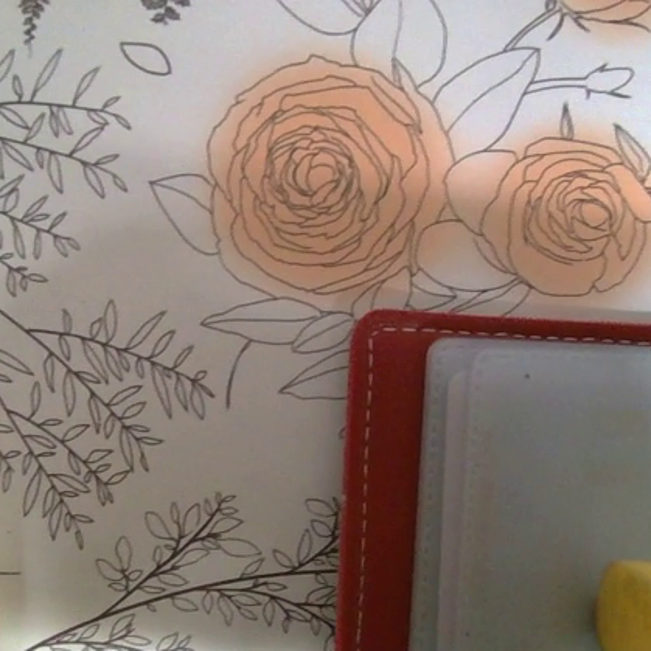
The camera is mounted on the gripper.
Measured in the wrist cam image, the red card holder @ [392, 341]'s vertical distance from the end effector's aim line is 3.4 cm up.
Measured left/right from the fingertips, the wallet @ [527, 451] sits 3.7 cm to the right.
For the arm to point straight at the wallet @ [527, 451], its up/down shift in the gripper's own frame is 2.0 cm up.
Along the tool axis, the wallet @ [527, 451] sits beyond the tool tip by 1.0 cm.
The arm's lateral step to align the jaws with the red card holder @ [392, 341] is 1.6 cm to the right.
